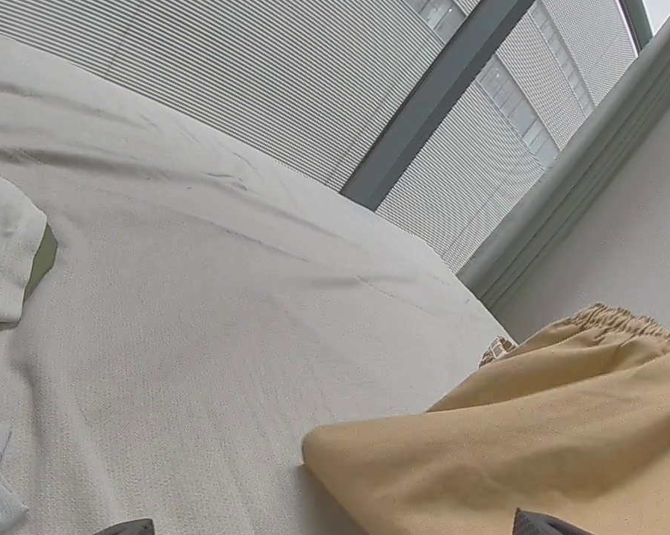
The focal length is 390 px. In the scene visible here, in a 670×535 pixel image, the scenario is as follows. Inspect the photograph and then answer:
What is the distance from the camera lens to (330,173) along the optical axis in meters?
1.47

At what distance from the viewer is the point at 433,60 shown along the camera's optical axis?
136.6 cm

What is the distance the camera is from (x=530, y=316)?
6.409 ft

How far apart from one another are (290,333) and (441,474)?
0.793 feet

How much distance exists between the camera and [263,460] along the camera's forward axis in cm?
24.2

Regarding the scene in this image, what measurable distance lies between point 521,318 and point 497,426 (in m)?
2.03

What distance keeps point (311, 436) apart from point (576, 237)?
6.922 feet

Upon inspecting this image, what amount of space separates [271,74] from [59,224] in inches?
40.40

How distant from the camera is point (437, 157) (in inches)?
59.22

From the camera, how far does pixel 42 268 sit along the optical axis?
0.818 feet

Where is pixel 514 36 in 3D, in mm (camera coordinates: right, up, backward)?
(680, 906, -1326)

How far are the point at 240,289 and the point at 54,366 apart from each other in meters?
0.22

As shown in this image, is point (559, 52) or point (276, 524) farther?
point (559, 52)

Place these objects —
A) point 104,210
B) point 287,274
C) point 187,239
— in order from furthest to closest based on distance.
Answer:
point 287,274 → point 187,239 → point 104,210

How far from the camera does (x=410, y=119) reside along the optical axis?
1399mm

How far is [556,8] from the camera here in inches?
52.07

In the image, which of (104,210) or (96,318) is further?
(104,210)

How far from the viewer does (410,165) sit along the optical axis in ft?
4.83

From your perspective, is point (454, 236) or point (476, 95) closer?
point (476, 95)

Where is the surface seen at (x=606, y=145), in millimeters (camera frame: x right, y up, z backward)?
(1306, 631, -1643)

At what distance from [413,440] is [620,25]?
226.5 cm

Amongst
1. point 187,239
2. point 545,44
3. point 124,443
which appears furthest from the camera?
point 545,44

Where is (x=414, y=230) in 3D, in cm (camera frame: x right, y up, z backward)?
(34.1, 16.5, -167.2)
